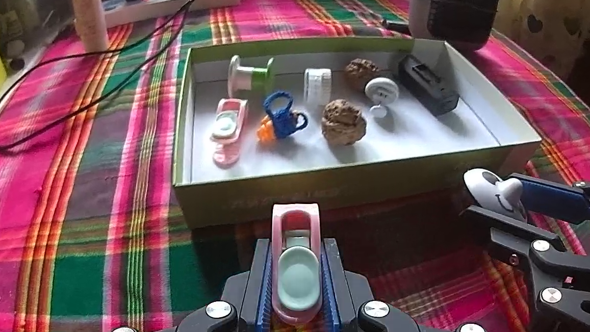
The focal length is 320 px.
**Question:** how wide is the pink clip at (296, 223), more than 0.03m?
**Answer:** Nope.

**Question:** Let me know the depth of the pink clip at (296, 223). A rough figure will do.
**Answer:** Around 0.12m.

